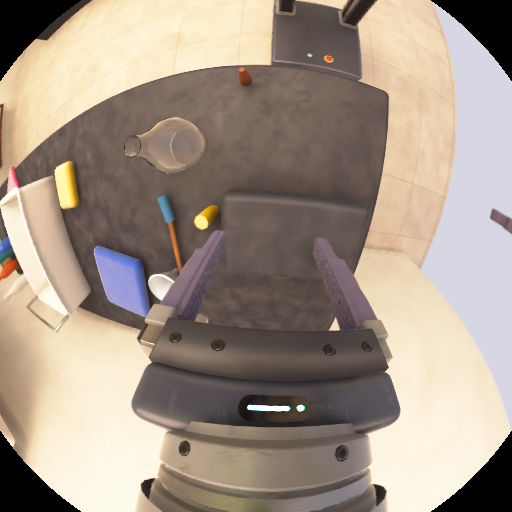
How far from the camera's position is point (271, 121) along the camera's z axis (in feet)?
0.832

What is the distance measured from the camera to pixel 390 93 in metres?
0.687

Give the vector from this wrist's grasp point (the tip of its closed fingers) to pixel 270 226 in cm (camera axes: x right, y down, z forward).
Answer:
(1.1, -3.5, 13.3)

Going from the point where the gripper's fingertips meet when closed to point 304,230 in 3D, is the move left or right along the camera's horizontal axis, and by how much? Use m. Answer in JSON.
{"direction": "right", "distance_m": 0.067}

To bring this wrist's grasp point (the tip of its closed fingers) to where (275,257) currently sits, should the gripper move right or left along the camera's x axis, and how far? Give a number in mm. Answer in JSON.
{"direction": "right", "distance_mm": 22}

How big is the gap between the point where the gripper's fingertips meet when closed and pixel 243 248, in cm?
16.1

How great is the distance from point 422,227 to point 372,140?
154.9 cm

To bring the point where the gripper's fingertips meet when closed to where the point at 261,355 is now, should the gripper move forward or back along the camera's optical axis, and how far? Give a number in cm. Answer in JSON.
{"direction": "back", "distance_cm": 11.5}

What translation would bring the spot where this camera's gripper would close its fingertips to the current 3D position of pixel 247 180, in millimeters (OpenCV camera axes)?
(-28, -121, 144)

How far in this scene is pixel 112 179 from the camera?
1.025 ft

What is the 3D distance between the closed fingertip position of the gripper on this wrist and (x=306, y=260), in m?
0.180

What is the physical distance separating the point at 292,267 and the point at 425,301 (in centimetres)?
108.2

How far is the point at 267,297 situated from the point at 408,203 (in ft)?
4.701

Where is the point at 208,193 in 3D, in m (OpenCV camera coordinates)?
(-0.088, -0.116, 0.327)

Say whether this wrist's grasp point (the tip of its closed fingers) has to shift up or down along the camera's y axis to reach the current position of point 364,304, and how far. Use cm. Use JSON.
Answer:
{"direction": "down", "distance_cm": 3.8}

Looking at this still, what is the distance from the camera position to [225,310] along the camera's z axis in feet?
1.587

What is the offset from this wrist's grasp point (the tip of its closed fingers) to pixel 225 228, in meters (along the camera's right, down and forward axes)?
(-0.064, -0.034, 0.142)

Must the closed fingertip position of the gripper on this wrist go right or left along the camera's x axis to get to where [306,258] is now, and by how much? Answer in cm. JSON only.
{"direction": "right", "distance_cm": 7.8}

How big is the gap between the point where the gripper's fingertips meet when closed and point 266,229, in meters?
0.140

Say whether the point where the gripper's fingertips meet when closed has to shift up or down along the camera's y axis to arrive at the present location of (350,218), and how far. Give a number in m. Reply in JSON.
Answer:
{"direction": "up", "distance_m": 0.050}
